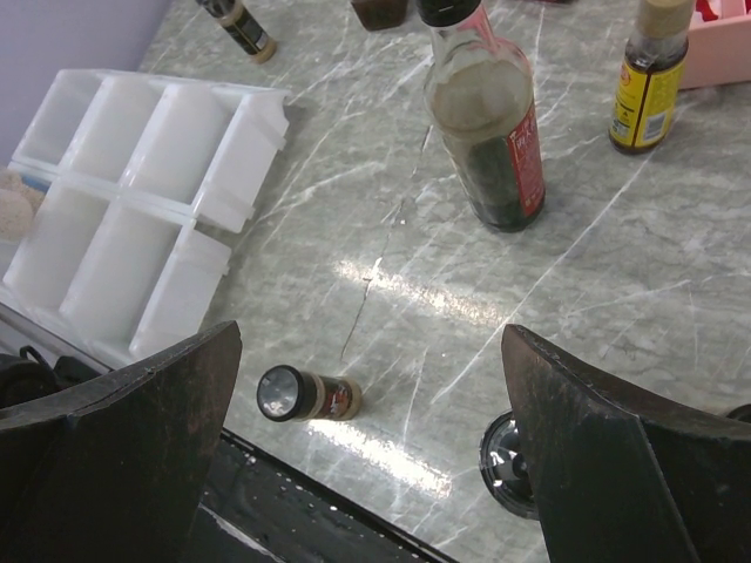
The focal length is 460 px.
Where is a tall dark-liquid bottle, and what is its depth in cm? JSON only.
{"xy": [487, 129], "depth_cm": 26.8}
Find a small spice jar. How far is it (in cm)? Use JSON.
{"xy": [308, 394], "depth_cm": 33.5}
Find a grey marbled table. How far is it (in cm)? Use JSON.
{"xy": [386, 270], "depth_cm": 44.7}
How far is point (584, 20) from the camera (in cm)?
44.4
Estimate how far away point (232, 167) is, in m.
0.48
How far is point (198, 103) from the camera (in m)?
0.54
